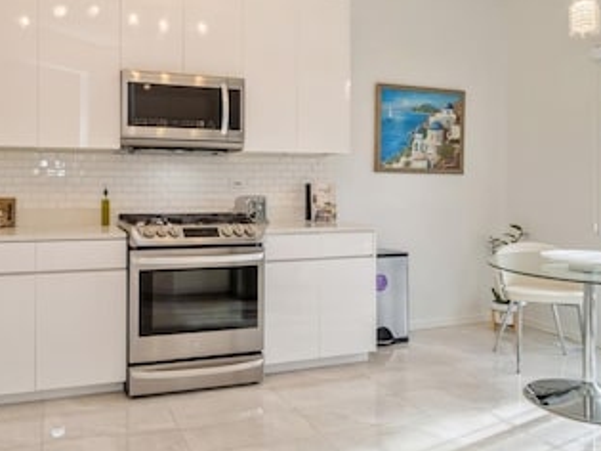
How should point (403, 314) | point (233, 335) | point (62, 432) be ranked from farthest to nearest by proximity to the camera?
point (403, 314)
point (233, 335)
point (62, 432)

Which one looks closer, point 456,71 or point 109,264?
point 109,264

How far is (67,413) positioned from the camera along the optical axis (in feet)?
8.63

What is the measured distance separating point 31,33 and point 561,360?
3971mm

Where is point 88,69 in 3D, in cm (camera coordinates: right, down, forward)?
(-126, -92, 290)

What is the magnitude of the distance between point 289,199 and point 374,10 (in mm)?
1684

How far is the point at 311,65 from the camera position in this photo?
3.60 meters

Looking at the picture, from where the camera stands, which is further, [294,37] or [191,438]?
[294,37]

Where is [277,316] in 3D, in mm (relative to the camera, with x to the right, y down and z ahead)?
(-165, 555, 3309)

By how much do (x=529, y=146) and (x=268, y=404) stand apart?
10.4 ft

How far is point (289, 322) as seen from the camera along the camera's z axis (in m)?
3.35

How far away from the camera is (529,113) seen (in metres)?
4.63

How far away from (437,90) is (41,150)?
125 inches

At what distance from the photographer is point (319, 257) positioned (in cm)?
343

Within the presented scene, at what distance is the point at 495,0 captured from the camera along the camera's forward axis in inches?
187

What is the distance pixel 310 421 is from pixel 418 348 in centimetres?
153

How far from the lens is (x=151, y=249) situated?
2823 millimetres

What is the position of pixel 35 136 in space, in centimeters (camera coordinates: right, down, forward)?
(-153, -51, 281)

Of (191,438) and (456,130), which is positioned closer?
(191,438)

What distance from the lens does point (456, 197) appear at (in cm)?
467

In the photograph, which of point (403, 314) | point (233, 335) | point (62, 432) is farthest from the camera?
point (403, 314)

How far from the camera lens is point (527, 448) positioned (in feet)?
8.46

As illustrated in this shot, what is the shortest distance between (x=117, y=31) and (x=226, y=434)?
2.32 metres
